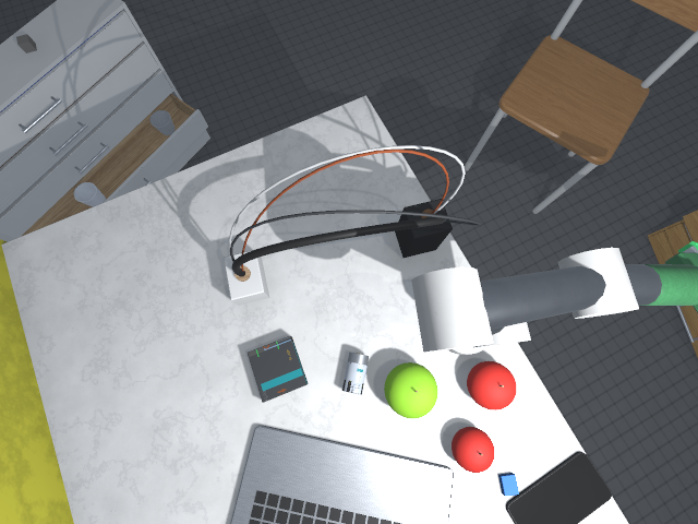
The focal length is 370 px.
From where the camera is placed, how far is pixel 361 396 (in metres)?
0.60

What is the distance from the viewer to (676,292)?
1.553 feet

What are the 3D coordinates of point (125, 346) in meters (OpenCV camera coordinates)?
(-0.376, 0.143, 0.619)

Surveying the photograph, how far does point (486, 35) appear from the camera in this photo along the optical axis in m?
2.02

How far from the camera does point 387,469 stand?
0.56 m

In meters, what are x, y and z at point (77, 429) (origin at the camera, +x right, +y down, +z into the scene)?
(-0.430, 0.265, 0.582)

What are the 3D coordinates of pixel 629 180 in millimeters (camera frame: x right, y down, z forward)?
(1365, -395, 1783)

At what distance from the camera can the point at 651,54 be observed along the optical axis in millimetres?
2004

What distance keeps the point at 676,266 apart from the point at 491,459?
1.200ft

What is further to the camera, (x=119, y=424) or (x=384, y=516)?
(x=119, y=424)

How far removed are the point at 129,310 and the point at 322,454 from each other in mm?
407

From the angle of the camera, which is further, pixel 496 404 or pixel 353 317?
pixel 353 317

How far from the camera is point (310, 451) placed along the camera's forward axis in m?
0.57

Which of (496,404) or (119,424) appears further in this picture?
(119,424)

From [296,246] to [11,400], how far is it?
0.49m

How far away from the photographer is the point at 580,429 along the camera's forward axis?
146.4 centimetres

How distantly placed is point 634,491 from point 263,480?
1587 millimetres

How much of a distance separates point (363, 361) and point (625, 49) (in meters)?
2.45

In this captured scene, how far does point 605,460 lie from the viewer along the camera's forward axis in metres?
1.44

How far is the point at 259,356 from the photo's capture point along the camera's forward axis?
0.59m

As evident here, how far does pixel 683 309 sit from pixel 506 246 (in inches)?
30.34
